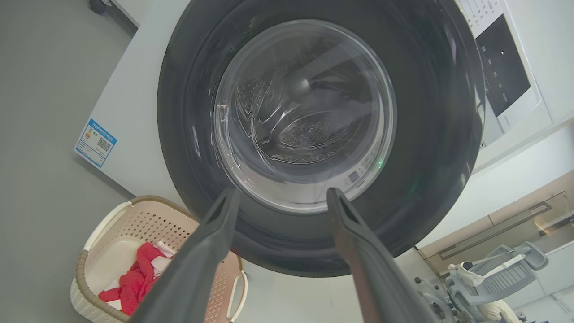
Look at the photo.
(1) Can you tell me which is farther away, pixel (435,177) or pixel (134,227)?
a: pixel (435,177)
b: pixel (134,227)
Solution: b
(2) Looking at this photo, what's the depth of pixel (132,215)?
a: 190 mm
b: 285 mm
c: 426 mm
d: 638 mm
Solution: c
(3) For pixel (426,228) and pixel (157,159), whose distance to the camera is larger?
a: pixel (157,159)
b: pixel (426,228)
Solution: a
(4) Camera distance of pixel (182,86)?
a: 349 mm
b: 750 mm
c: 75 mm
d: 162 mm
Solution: a
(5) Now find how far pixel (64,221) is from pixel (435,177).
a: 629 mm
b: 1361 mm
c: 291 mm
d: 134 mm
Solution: a
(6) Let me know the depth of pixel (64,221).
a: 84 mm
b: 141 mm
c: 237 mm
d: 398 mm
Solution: d
